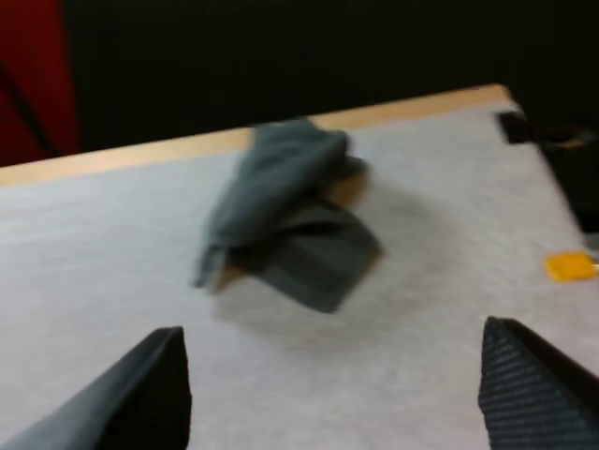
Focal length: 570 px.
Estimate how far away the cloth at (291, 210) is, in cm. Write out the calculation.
Real size ≈ 13.0 cm
Edges: (224, 196), (363, 226)
Apparent size = sqrt((363 - 224)^2 + (226 - 196)^2) = 142 px
Distance = focal length * real size / apparent size = 570 * 13.0 / 142 = 52.2 cm
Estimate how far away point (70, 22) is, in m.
1.030
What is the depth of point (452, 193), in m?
0.536
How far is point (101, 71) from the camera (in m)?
1.058
